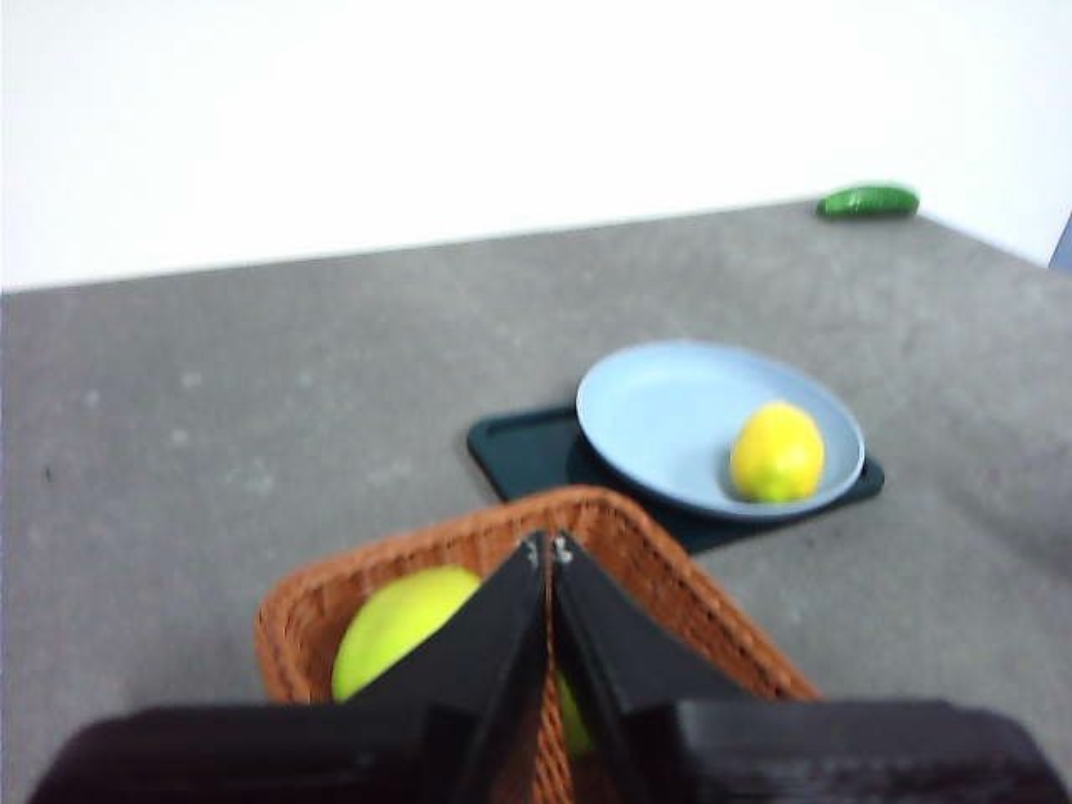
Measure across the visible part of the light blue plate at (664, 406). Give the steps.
True size ≈ 20.1 cm
Edge pixels: (580, 384), (856, 476)
Apparent size = √((856 − 580)² + (476 − 384)²) = 291 px
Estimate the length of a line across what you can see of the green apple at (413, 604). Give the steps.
True size ≈ 6.4 cm
Edge pixels: (334, 667), (460, 568)
Apparent size = √((460 − 334)² + (667 − 568)²) = 160 px
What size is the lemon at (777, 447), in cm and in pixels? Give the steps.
True size ≈ 6.8 cm
Edge pixels: (777, 402), (777, 501)
Apparent size = 501 − 402 = 99 px
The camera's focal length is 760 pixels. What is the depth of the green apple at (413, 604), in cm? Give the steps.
Depth = focal length × true size / apparent size = 760 × 6.4 / 160 = 30.4 cm
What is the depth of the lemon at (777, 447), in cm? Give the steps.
Depth = focal length × true size / apparent size = 760 × 6.8 / 99 = 52.2 cm
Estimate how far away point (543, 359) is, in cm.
65.5
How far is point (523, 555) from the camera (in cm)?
11.9
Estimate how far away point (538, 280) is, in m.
0.787
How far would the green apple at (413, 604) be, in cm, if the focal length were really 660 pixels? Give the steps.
Depth = focal length × true size / apparent size = 660 × 6.4 / 160 = 26.4 cm
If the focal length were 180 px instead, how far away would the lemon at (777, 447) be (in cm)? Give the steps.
Depth = focal length × true size / apparent size = 180 × 6.8 / 99 = 12.4 cm
